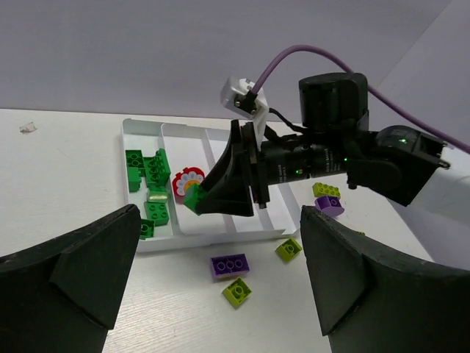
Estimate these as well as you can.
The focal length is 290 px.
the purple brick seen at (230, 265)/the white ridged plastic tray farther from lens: white ridged plastic tray
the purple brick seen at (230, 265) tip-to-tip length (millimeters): 61
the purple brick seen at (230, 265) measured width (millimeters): 36
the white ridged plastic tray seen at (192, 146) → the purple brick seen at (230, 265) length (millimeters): 280
